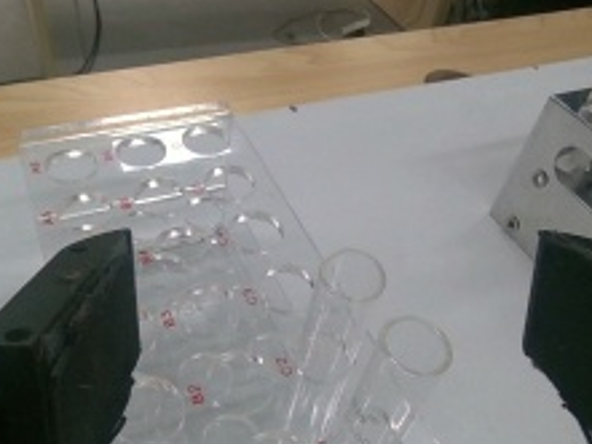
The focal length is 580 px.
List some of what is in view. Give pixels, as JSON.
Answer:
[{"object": "clear acrylic rack", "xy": [162, 193]}]

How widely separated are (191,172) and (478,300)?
0.149m

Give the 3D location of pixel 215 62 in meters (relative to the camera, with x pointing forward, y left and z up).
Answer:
(0.428, 0.059, 0.115)

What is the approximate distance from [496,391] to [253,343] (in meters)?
0.129

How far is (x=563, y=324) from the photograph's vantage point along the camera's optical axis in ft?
0.312

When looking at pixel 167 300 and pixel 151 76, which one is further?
pixel 151 76

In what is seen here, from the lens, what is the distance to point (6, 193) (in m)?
0.278

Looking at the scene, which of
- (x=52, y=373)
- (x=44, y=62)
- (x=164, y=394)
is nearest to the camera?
(x=52, y=373)

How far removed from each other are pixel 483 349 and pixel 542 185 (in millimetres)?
85

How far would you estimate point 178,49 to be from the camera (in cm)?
173.9

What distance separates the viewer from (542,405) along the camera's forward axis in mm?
235

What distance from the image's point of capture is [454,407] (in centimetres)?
22.8

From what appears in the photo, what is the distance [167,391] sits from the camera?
0.461ft

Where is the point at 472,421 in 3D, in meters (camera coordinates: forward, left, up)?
(0.225, -0.069, -0.078)

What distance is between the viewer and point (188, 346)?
0.495ft

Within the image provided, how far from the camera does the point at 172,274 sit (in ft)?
0.552

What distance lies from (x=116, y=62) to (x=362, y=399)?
1655 mm

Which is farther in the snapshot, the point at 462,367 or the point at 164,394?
the point at 462,367
